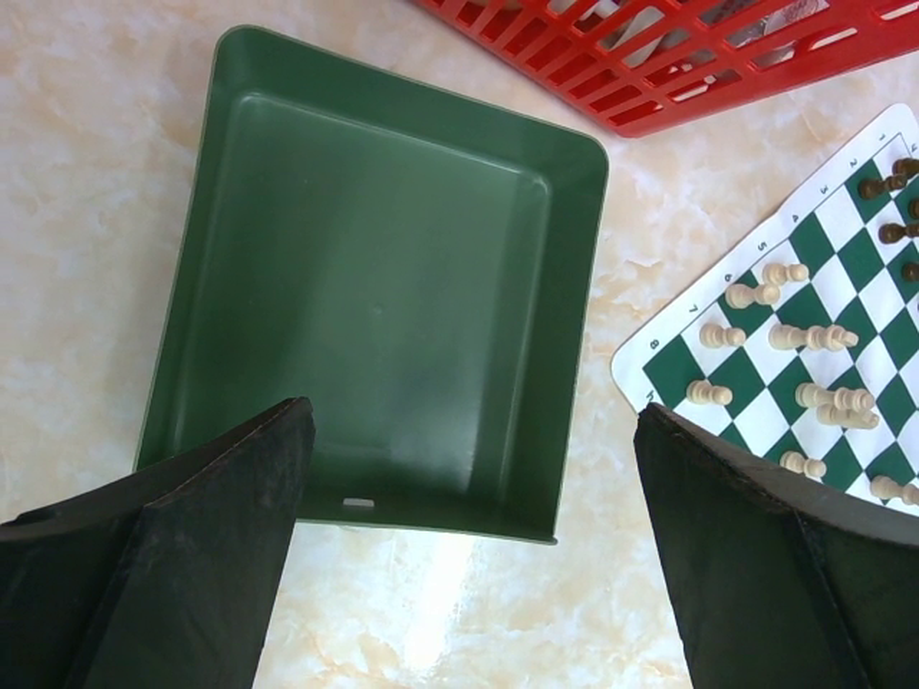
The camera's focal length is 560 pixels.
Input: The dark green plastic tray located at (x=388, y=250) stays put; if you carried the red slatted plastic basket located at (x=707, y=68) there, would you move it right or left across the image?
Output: left
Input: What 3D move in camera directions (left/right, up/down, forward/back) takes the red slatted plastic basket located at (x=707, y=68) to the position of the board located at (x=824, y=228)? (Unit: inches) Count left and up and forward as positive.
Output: (-6, -1, +6)
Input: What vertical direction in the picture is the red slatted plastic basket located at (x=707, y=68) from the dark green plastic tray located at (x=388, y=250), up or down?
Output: up
